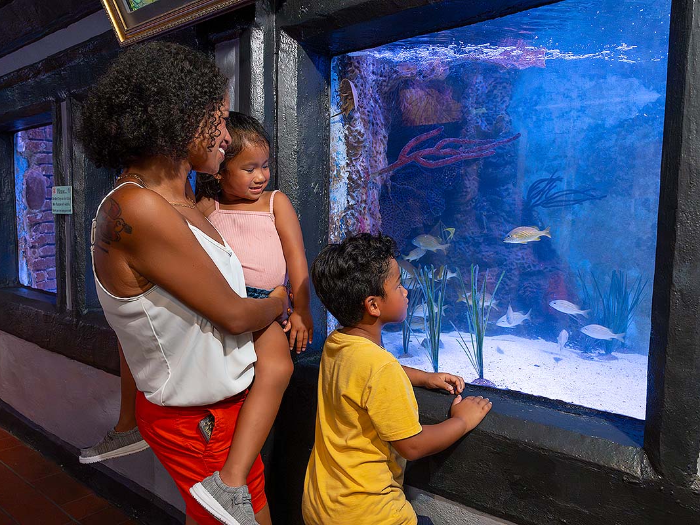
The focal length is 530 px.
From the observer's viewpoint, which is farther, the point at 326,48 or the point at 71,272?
the point at 71,272

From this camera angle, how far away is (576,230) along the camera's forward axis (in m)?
1.94

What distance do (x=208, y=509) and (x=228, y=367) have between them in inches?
15.3

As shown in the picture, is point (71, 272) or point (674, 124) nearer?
point (674, 124)

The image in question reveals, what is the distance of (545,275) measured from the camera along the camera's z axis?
80.1 inches

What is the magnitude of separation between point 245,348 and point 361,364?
40 centimetres

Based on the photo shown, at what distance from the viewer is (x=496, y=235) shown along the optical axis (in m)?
2.18

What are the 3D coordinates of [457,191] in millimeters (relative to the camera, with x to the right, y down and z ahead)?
(464, -304, 2284)

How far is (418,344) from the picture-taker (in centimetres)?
245

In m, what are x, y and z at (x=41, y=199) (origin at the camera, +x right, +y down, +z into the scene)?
(-2.67, -0.54, 4.70)

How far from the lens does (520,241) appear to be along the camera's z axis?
6.80 feet

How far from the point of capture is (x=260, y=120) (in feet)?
7.22

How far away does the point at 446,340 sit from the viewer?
236cm

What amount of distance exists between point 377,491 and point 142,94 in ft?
4.20

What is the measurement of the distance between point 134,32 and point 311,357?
178cm

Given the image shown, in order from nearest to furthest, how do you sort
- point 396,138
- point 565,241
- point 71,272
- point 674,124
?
point 674,124, point 565,241, point 396,138, point 71,272

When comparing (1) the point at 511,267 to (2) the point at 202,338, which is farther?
(1) the point at 511,267

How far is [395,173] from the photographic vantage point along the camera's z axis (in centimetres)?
245

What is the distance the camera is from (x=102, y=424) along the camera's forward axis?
11.2ft

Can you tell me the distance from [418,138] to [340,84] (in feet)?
1.40

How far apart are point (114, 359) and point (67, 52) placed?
193 centimetres

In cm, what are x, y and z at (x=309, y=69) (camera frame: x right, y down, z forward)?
(-17, -81, 225)

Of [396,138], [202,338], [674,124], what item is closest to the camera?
[674,124]
